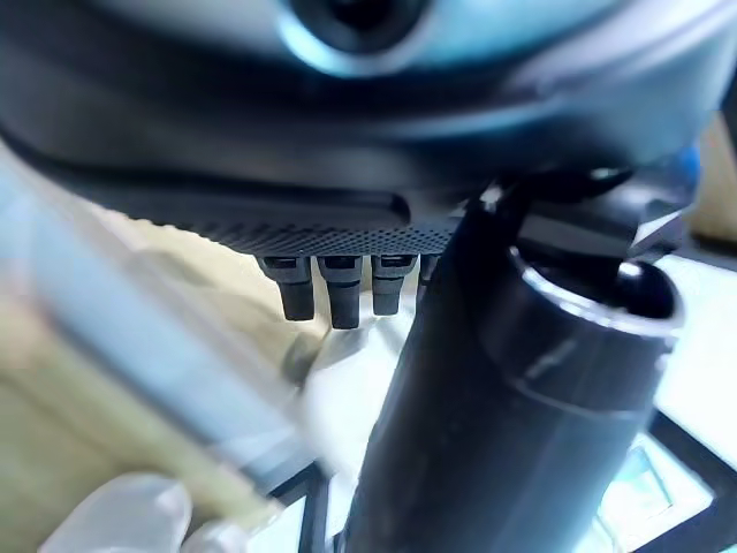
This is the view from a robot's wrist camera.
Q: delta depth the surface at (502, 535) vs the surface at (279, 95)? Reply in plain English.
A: The surface at (502, 535) sits 2.1 cm further back.
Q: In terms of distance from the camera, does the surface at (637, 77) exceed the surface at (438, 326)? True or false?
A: false
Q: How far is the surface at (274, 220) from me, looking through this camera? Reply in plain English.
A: Maybe 6.7 cm.
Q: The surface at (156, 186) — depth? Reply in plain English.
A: Somewhere near 5.8 cm.
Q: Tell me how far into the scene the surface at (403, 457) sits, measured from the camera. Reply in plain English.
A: Close to 7.0 cm.
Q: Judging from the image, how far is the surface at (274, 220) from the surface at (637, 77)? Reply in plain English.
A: Roughly 5.9 cm.
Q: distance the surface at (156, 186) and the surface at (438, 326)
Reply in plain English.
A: Estimated: 5.4 cm.
